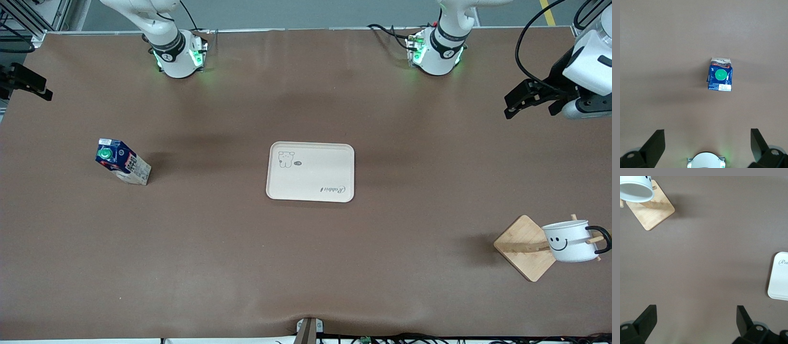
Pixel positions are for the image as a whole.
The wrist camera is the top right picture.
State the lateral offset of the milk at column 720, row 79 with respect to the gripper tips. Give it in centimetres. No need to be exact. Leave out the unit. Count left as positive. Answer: -2
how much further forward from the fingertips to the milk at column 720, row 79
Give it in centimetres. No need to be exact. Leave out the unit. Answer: 27
